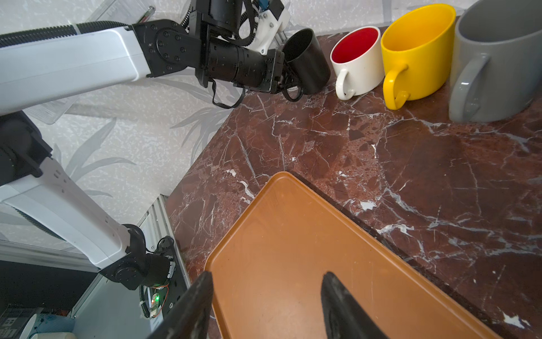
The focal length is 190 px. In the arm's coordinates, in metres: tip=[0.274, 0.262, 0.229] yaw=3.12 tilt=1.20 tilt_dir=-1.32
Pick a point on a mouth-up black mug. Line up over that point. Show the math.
Mouth-up black mug: pixel (307, 62)
Spot straight below the gripper: (360, 306)
Gap right in the picture ≈ 0.032 m, ignoring height (the point only appears left of the landing spot because of the viewpoint)
Gap up in the picture ≈ 0.383 m
Picture right, in the arm's axes = (cos(yaw), sin(yaw)) = (cos(3.12), sin(3.12)) = (-1.000, 0.022)
Picture up, in the arm's axes = (-sin(yaw), cos(yaw)) = (-0.022, -1.000)
Move = gap right × picture right + gap up × picture up = 0.032 × (-1.000, 0.022) + 0.383 × (-0.022, -1.000) = (-0.040, -0.382) m
Target = tip + move = (0.274, 0.262) + (-0.040, -0.382) = (0.234, -0.120) m
Length of the move = √((-0.040)² + (-0.382)²) = 0.384 m
Lined up before the move (within 0.02 m)? 0.384 ≥ 0.02, so no
